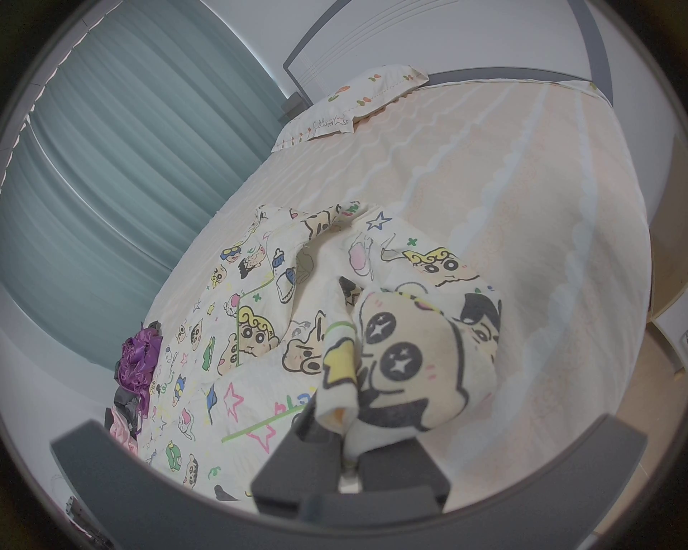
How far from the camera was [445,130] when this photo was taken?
0.638 ft

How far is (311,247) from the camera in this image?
16.7 centimetres

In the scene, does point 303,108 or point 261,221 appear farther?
point 303,108

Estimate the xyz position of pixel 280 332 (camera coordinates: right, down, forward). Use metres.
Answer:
(-0.056, 0.051, 0.156)

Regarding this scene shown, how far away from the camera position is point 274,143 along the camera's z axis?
1.26 meters

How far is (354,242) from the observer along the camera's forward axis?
167 millimetres

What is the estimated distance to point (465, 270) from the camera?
94 mm

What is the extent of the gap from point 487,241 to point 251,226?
0.38m

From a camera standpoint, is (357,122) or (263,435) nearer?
(263,435)

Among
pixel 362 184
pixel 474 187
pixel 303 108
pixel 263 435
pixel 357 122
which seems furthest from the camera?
pixel 303 108

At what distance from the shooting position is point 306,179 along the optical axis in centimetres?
33.7

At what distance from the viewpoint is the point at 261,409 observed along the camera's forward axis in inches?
3.66

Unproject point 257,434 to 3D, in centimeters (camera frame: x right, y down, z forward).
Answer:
(-5.2, 9.6, 8.4)

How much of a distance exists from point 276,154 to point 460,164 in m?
1.01

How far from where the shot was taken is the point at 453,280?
0.10 metres

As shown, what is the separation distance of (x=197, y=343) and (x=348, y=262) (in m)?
0.28

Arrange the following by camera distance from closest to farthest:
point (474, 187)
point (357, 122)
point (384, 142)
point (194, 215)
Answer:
point (474, 187) < point (384, 142) < point (357, 122) < point (194, 215)

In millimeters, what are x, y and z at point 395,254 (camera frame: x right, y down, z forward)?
(34, -14, 120)

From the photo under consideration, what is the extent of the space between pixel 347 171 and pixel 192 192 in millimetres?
1445

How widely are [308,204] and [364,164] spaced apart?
10.2 cm

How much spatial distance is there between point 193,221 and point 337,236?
1542 mm

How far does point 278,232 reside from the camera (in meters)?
0.18
